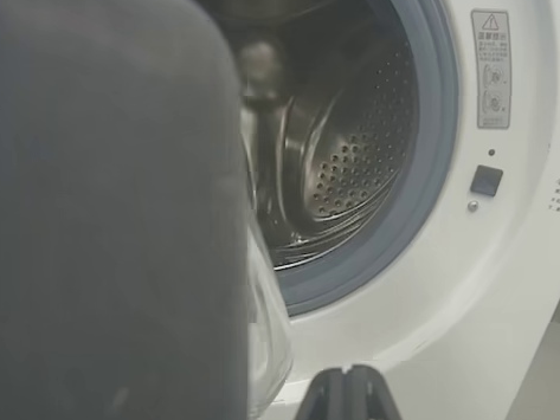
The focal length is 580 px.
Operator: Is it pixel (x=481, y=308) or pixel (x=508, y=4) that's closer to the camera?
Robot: pixel (x=508, y=4)
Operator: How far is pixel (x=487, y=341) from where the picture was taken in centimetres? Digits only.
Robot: 46
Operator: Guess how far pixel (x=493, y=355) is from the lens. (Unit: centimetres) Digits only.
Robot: 46
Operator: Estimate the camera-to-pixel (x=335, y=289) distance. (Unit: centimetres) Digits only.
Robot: 46
